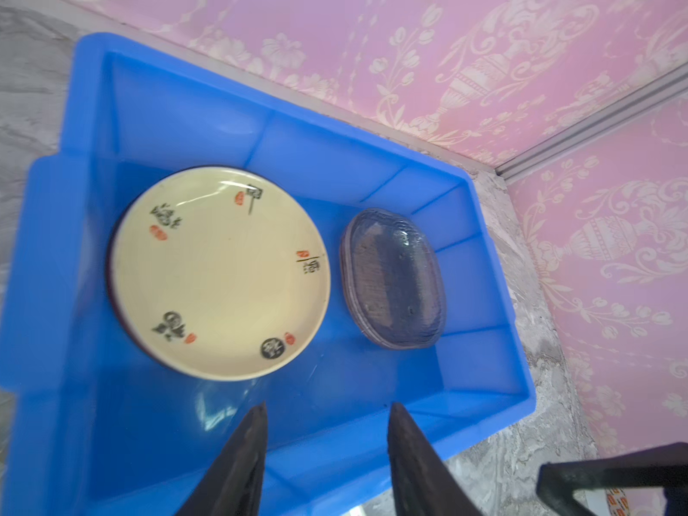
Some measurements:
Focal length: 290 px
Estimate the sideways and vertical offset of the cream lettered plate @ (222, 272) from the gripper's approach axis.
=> left: 3.1 in / down: 0.9 in
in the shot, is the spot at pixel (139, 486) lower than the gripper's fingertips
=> yes
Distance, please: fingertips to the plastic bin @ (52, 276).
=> ~4.6 in
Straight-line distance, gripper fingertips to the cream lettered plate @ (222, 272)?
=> ~6.0 in
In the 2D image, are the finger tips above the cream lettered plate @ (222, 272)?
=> no
